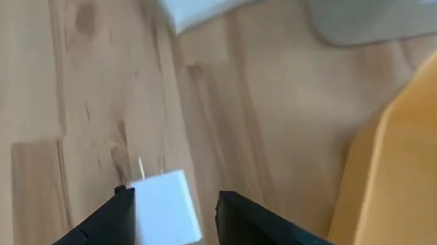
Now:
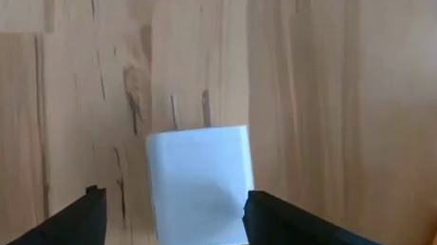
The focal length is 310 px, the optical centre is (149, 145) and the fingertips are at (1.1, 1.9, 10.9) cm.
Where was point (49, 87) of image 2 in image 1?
[67, 167]
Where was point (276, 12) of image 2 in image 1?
[199, 103]
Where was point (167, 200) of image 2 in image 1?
[145, 220]
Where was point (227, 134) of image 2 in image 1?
[172, 176]
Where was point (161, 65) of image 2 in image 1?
[133, 143]
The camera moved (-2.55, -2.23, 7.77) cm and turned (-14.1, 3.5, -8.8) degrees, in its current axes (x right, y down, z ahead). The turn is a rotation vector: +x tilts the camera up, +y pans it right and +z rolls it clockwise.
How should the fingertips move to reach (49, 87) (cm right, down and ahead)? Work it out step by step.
Match in image 1: (67, 167)
Lens distortion: small, but the parallax is too slight for a reliable depth
Depth ≈ 13.4 cm
Right of the camera = (x − centre x) × depth / focal length = (49 − 149) × 13.4 / 310 = -4.3 cm
Down from the camera = (y − centre y) × depth / focal length = (87 − 145) × 13.4 / 310 = -2.5 cm
From the fingertips = (right, down, depth) − fingertips = (-4.3, -2.5, 13.4) − (1.1, 1.9, 10.9) = (-5.4, -4.4, 2.5) cm
Between the fingers? no
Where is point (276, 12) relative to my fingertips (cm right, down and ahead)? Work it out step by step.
Match in image 1: (199, 103)
Lens distortion: small
Corrected for the turn = (199, 103) rotated by (14.1, -3.5, 8.8) degrees = (194, 29)
Parallax in x = 194 − 276 = -82 px
Pixels from centre = 194 − 149 = 45 px
Depth = (focal length × move right − pixels from centre × move ahead) / parallax = (310 × (-2.55) − 45 × 7.77) / (-82) = (-790.5 − 349.65) / (-82) = -1140.15 / (-82) = 13.9 cm
Right of the camera = (x − centre x) × depth / focal length = (276 − 149) × 13.9 / 310 = 5.7 cm
Down from the camera = (y − centre y) × depth / focal length = (12 − 145) × 13.9 / 310 = -6.0 cm
From the fingertips = (right, down, depth) − fingertips = (5.7, -6.0, 13.9) − (1.1, 1.9, 10.9) = (4.6, -7.9, 3.0) cm
Between the fingers? no
